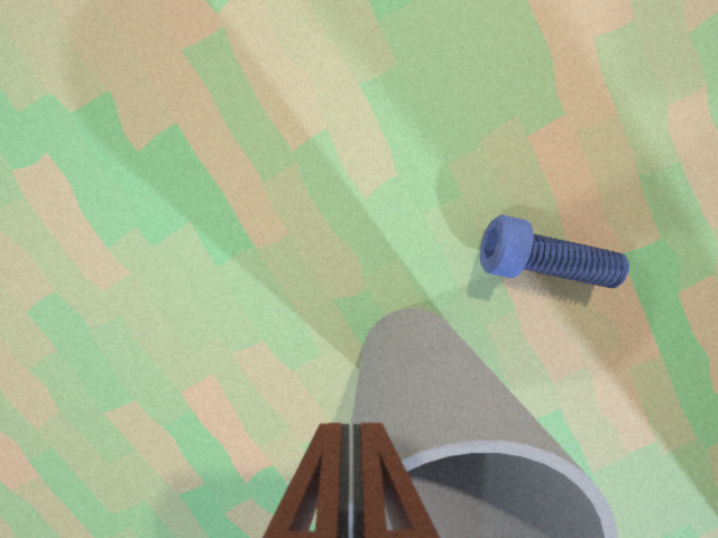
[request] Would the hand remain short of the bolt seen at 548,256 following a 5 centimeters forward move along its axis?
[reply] yes
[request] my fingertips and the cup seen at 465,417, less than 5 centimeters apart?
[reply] yes
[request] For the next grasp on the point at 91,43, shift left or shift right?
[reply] The point at 91,43? left.
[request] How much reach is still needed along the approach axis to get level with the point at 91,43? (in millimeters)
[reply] 105 millimeters or so.
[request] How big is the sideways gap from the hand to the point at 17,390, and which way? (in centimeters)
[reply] Something like 16.2 centimeters left.
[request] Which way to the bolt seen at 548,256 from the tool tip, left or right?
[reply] Right, as far as I can tell.
